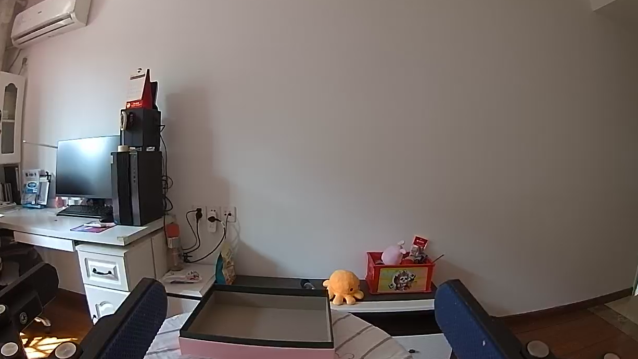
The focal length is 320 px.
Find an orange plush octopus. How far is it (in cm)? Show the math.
Pixel: (342, 285)
Edges: (335, 270), (351, 305)
Apparent size = √((351 - 335)² + (305 - 270)²) = 38 px
True size ≈ 18.2 cm
Depth = focal length × true size / apparent size = 320 × 18.2 / 38 = 153.3 cm
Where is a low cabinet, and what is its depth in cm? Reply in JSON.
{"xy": [388, 306], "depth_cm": 138.3}
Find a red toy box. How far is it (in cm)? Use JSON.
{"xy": [399, 277], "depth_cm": 150.8}
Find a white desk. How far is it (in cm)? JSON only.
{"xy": [60, 228], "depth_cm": 130.4}
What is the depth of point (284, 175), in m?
1.709
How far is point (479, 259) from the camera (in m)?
1.690
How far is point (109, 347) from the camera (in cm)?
7.2
